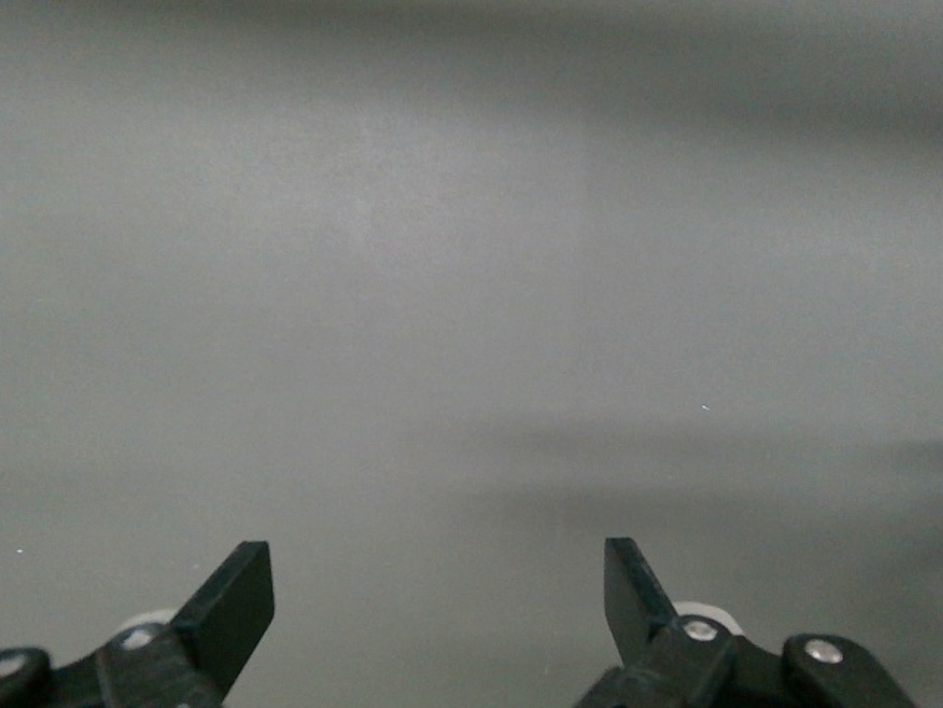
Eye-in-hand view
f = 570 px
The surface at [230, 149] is 0.0in above the table.
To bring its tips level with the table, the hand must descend 16.0in.
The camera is 22.1in above the table.
